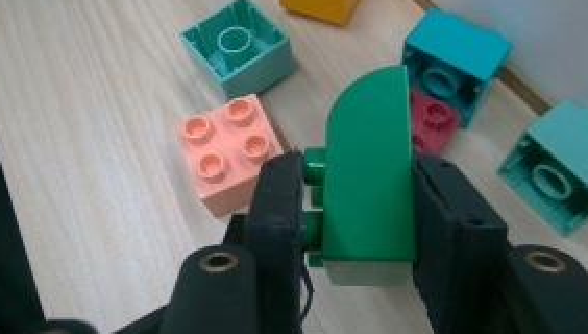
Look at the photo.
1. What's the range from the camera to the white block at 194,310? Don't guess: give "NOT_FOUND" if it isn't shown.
NOT_FOUND
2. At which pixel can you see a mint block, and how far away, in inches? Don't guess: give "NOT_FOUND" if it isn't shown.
238,44, 7 inches
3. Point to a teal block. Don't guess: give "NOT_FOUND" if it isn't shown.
455,59
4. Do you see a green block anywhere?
yes
